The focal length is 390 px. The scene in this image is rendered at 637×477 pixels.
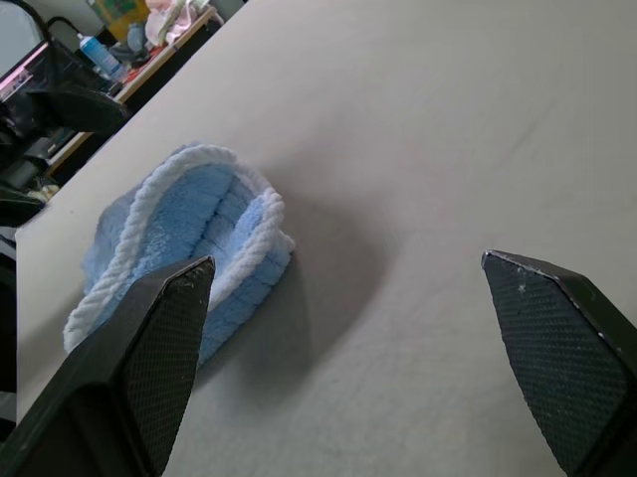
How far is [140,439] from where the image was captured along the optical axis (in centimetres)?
6.0

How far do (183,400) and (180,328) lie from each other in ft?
0.050

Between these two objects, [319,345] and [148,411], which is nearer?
[148,411]

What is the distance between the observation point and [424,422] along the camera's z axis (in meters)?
0.119

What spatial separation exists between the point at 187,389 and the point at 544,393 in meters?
0.071

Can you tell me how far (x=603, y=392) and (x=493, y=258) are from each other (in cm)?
4.0

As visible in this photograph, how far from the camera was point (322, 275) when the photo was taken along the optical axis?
0.180 m

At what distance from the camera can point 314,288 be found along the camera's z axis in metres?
0.178

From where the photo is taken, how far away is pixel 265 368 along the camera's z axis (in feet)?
0.547

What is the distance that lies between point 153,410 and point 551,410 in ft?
0.235

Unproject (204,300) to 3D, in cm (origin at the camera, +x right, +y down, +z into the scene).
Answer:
(-2.6, 1.5, 9.5)

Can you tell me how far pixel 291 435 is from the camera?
0.143 metres

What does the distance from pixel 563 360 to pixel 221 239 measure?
15.0 centimetres

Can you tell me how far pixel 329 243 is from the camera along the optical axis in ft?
0.624

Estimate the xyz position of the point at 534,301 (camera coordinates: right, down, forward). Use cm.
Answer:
(4.4, 1.2, 7.8)

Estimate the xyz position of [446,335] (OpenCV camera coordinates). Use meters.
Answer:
(0.044, 0.032, 0.130)

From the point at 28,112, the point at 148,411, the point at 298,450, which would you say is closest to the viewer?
the point at 148,411

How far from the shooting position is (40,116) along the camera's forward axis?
0.780ft

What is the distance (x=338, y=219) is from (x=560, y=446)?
0.456 ft

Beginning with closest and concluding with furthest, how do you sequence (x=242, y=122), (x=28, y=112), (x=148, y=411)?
1. (x=148, y=411)
2. (x=28, y=112)
3. (x=242, y=122)

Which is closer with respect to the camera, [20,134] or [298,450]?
[298,450]

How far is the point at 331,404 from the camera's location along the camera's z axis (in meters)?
0.141

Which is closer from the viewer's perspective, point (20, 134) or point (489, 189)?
point (489, 189)
